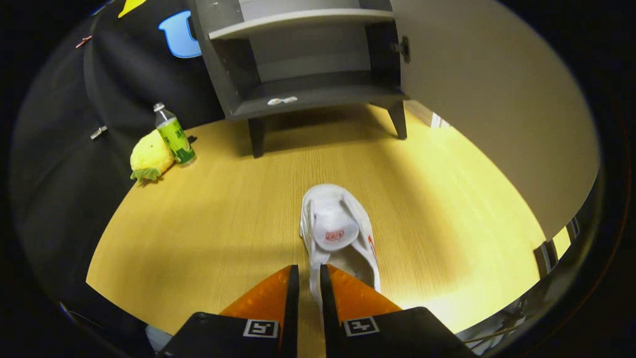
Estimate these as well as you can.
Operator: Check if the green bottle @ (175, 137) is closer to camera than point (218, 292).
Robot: no
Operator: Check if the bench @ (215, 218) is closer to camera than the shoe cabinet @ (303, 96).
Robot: yes
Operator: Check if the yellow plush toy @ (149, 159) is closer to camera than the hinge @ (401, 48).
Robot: no
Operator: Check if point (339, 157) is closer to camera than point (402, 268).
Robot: no
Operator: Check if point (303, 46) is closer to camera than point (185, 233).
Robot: no
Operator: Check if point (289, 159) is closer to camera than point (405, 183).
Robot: no
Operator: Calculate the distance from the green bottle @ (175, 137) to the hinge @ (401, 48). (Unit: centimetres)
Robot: 52.0
